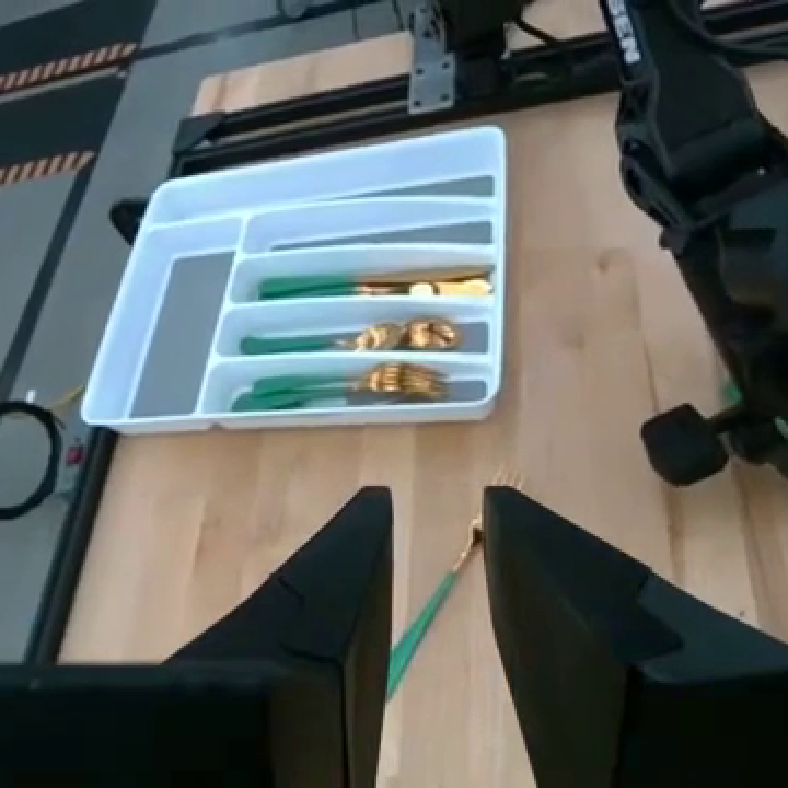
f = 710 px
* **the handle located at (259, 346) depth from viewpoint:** 677mm
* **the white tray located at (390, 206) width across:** 384mm
